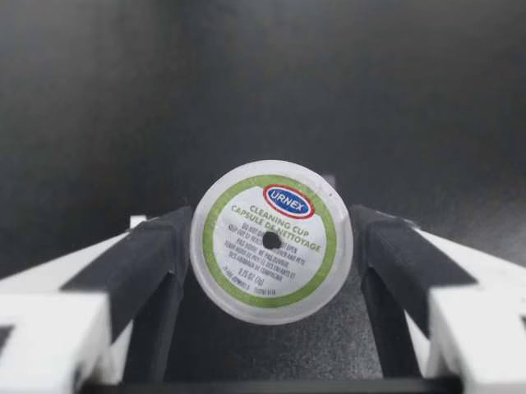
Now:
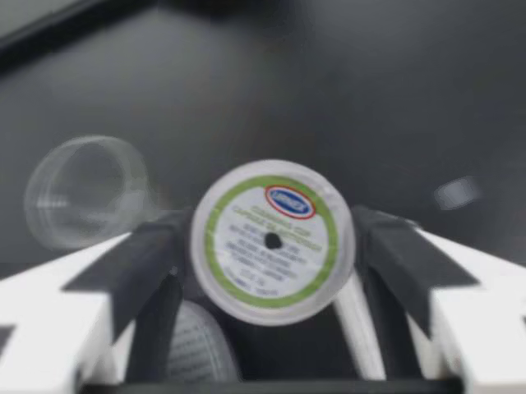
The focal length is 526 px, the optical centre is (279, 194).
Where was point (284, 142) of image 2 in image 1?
[129, 71]
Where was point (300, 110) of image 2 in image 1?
[163, 41]
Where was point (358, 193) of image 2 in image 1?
[201, 160]
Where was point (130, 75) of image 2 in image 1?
out of view
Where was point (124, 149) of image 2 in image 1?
out of view
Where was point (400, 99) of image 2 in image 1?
[287, 71]
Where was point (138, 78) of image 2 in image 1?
out of view
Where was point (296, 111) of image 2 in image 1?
[157, 40]
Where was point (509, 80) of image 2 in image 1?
[411, 92]
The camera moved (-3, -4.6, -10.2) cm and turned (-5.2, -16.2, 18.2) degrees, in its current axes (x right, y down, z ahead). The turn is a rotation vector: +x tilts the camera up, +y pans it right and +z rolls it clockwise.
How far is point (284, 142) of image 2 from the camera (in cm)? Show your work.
Match in image 1: (129, 71)
Lens distortion: small
With the camera's turn undone = (129, 71) rotated by (5.2, 16.2, -18.2) degrees = (241, 56)
Disparity in y = 56 - 142 = -86 px
Pixels from centre = 56 - 194 = -138 px
Depth = (focal length × move down - pixels from centre × move ahead) / disparity = (526 × (-4.6) - (-138) × (-10.2)) / (-86) = (-2419.6 - 1407.6) / (-86) = -3827.2 / (-86) = 44.5 cm
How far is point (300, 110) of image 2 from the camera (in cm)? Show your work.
Match in image 1: (163, 41)
Lens distortion: small
With the camera's turn undone = (163, 41) rotated by (5.2, 16.2, -18.2) degrees = (261, 15)
Disparity in y = 15 - 110 = -95 px
Pixels from centre = 15 - 194 = -179 px
Depth = (focal length × move down - pixels from centre × move ahead) / disparity = (526 × (-4.6) - (-179) × (-10.2)) / (-95) = (-2419.6 - 1825.8) / (-95) = -4245.4 / (-95) = 44.7 cm
